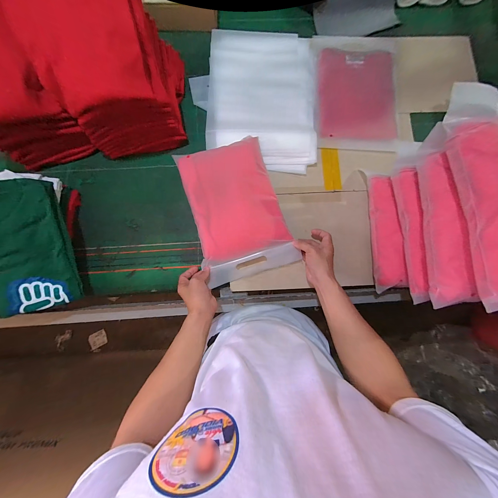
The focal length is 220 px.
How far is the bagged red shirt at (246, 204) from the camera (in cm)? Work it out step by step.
Endpoints: (216, 148), (257, 274)
Physical span ≈ 32.8 cm
Span in pixels = √((257 - 216)² + (274 - 148)²) = 133 px
Distance from the camera = focal length · physical span / span in pixels = 220 · 32.8 / 133 = 54.3 cm
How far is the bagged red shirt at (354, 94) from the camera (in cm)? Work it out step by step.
Endpoints: (354, 37), (354, 149)
Physical span ≈ 31.8 cm
Span in pixels = 149 - 37 = 112 px
Distance from the camera = focal length · physical span / span in pixels = 220 · 31.8 / 112 = 62.5 cm
